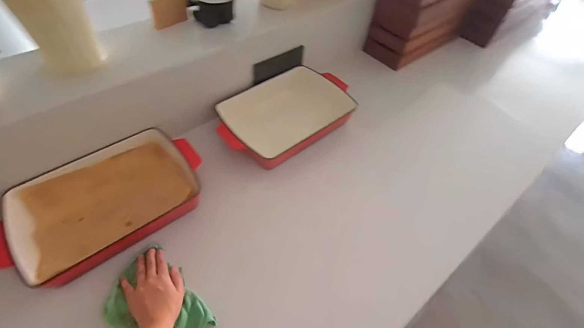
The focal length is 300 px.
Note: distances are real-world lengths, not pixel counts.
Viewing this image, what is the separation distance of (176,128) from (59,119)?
0.796ft

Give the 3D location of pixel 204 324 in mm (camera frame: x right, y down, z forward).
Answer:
(-146, 269, 491)

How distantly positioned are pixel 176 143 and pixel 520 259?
2055mm

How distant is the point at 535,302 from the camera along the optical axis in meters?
1.64

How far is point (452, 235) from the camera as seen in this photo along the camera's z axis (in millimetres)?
682

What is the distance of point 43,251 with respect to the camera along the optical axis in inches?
21.31

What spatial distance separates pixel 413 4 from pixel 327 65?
29.6 centimetres

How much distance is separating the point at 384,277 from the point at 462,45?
41.07 inches

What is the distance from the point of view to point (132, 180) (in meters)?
0.66

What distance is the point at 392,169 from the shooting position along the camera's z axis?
786mm

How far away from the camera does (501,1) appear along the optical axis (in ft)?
3.54

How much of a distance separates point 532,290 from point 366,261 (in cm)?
162.3

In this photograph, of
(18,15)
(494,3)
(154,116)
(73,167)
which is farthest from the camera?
(494,3)

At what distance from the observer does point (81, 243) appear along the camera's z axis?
55.9 centimetres

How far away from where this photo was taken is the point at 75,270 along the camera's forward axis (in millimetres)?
489

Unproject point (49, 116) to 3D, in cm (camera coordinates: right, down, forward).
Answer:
(-49.4, -9.7, 58.3)

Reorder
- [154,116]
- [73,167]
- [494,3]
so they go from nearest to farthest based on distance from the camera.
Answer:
[73,167]
[154,116]
[494,3]

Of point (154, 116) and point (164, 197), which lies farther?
point (154, 116)

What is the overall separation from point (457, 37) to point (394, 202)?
85.1 cm

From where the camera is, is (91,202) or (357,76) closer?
(91,202)

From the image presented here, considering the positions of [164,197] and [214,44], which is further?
[214,44]

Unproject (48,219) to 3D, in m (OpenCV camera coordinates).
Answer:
(-0.501, 0.113, 0.590)

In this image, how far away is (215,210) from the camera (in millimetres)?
730
